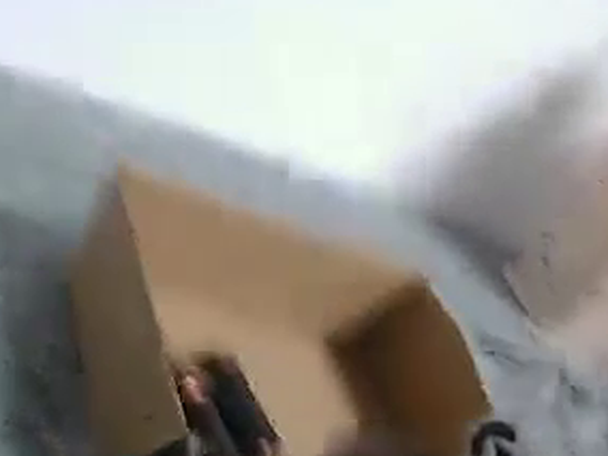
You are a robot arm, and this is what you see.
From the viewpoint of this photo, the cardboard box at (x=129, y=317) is 30.7 cm away.
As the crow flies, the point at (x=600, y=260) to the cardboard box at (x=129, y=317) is 34.1 cm.
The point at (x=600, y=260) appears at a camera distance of 56.2 cm.
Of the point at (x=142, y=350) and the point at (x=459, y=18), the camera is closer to the point at (x=142, y=350).
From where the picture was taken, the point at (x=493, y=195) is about 66.2 cm away.
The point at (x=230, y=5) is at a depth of 50.2 cm.
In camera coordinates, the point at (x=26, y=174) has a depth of 40.9 cm.
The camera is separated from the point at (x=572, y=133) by 65.6 cm.
